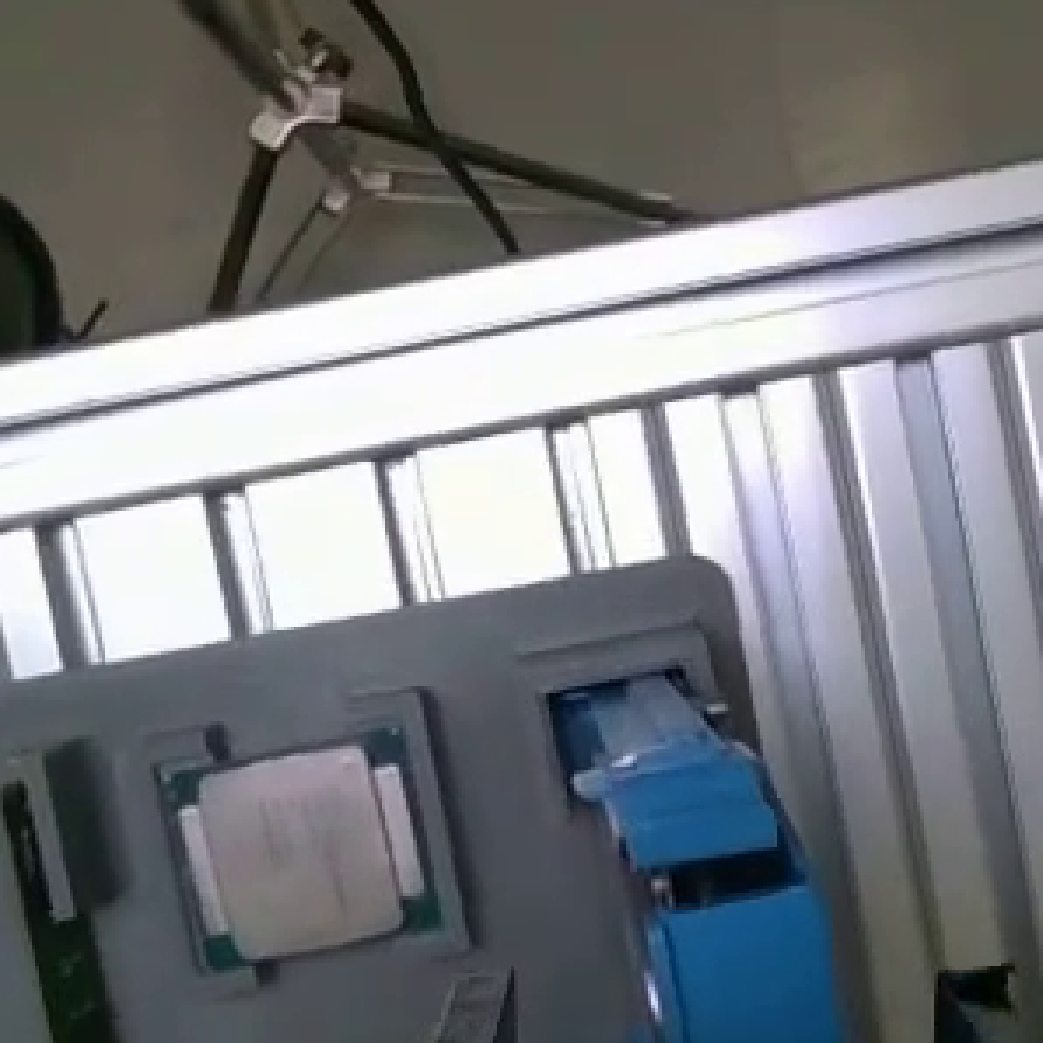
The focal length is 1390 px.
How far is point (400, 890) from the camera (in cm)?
30.5
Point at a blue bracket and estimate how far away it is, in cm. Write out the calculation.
Location: (743, 1009)
Opposite edges: (641, 919), (805, 871)
Apparent size = √((805 - 641)² + (919 - 871)²) = 171 px
True size ≈ 2.1 cm
Distance = focal length · true size / apparent size = 1390 · 2.1 / 171 = 17.1 cm
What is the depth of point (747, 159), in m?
1.124
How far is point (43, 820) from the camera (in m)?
0.293
